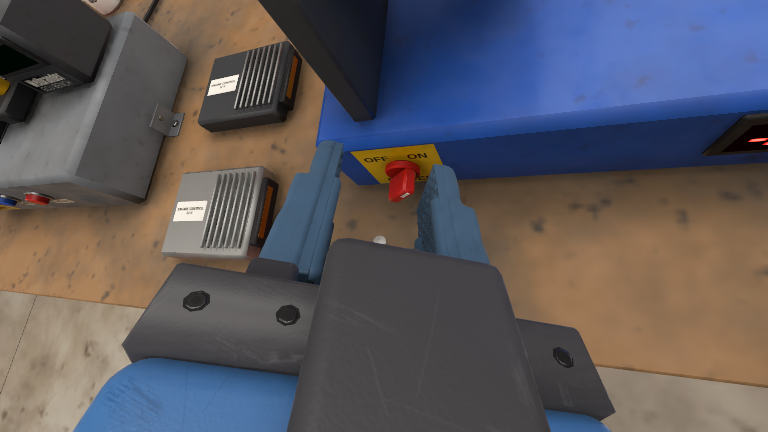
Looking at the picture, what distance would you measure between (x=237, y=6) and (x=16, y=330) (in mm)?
2677

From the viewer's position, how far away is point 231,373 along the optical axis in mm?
57

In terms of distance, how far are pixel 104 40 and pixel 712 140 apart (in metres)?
0.65

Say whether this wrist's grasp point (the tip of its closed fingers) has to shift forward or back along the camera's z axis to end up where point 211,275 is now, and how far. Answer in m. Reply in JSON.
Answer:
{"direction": "back", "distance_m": 0.088}

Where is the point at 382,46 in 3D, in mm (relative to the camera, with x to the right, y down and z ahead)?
(-1, -143, 279)

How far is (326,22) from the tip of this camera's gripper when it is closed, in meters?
0.11

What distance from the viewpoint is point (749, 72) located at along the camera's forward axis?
7.20 inches

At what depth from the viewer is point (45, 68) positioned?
40.1 cm

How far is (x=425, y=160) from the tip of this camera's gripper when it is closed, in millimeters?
129

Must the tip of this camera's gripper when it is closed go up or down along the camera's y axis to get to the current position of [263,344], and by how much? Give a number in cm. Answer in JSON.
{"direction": "down", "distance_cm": 4.2}

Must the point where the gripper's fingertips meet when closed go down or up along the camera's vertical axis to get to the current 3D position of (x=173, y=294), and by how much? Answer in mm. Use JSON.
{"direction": "down", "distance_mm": 33}

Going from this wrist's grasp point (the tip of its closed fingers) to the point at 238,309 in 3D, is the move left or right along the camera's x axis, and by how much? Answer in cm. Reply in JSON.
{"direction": "left", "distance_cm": 2.8}

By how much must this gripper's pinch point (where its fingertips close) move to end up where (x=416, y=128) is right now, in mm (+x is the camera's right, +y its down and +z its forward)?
(25, -48, 91)

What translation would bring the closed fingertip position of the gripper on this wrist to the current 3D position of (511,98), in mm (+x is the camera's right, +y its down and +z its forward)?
(89, -63, 71)

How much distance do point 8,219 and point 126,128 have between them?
0.40 metres

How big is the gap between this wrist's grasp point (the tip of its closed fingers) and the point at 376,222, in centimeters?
18.3

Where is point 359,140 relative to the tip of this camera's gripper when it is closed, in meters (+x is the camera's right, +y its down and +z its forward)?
(-0.019, -0.043, 0.110)

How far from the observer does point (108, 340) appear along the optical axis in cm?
170.1

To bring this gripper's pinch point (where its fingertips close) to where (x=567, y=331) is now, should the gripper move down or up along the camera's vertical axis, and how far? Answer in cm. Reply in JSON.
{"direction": "down", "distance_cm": 4.6}

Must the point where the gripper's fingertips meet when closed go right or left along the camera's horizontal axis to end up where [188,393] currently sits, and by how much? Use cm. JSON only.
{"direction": "left", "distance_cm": 3.0}
